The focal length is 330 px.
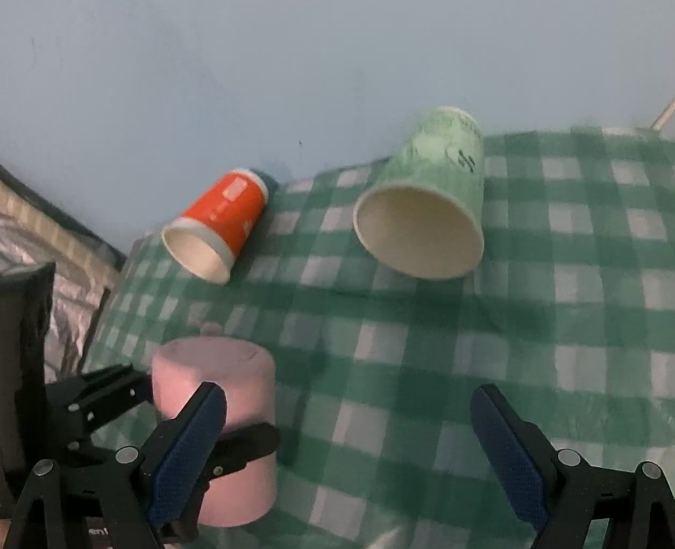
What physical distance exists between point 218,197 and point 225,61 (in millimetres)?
141

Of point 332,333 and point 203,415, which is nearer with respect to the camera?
point 203,415

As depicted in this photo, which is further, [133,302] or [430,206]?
[133,302]

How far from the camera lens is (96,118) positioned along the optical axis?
323mm

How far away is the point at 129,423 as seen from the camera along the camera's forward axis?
0.300 metres

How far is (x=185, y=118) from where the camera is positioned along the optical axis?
0.324 m

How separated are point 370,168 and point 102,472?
1.109 ft

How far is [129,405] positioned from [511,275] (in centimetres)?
26.4

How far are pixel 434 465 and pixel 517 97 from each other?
0.988ft

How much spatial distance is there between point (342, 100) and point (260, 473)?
0.307m

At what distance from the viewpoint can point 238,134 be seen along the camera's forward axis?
0.339m

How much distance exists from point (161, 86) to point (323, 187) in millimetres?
222

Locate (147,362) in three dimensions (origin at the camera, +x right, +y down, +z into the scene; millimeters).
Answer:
(-228, 100, 340)

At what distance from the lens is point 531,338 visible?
179mm

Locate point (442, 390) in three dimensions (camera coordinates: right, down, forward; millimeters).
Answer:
(65, 71, 189)

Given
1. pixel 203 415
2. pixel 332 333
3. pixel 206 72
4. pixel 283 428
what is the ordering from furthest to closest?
pixel 206 72
pixel 332 333
pixel 283 428
pixel 203 415

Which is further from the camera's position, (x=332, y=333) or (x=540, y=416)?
(x=332, y=333)

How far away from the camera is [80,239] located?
0.551 metres

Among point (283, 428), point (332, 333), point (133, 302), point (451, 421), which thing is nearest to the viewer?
point (451, 421)

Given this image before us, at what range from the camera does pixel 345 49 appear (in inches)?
9.39

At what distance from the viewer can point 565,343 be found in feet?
0.543

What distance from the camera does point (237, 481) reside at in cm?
13.9

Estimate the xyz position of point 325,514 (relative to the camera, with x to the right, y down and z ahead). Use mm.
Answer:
(-9, 153, 173)
